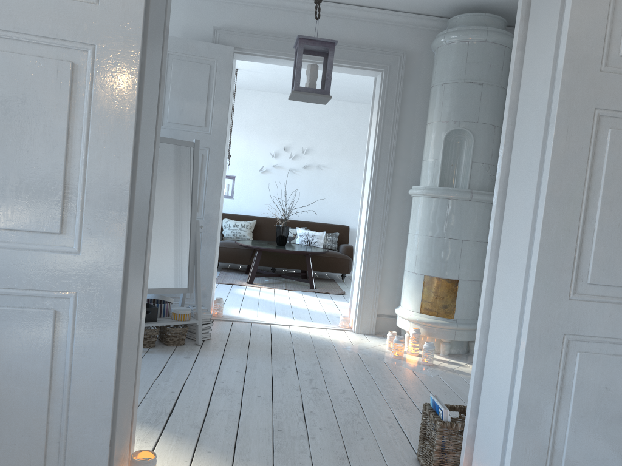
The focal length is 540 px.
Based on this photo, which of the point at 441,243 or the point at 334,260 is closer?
the point at 441,243

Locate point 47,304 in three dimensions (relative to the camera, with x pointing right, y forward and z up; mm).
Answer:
(-774, 1580, -180)

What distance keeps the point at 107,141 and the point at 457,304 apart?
331cm

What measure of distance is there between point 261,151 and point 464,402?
6.10 meters

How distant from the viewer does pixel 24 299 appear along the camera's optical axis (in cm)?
156

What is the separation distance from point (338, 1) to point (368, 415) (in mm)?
3357

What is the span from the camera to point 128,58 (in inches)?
61.5

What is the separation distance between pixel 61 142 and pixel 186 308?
2524mm

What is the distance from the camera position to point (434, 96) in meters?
4.43

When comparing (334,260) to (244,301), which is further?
(334,260)

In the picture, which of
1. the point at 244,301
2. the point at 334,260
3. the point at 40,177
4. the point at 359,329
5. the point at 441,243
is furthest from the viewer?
the point at 334,260

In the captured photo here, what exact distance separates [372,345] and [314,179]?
4.69 m

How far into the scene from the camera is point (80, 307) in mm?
1595

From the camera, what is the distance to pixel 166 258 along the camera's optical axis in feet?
12.7

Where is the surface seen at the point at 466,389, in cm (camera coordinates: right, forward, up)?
(102, 353, -96)

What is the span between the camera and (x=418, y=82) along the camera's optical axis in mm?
4740

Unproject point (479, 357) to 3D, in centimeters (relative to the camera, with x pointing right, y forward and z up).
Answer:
(65, 209, -44)

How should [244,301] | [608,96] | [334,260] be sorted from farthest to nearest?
[334,260]
[244,301]
[608,96]

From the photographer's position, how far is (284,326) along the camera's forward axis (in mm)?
4808

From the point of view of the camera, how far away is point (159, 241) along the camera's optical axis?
3.82m

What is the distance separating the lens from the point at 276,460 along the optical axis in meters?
2.30

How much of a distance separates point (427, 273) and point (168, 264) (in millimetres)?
2013

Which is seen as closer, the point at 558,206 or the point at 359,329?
the point at 558,206
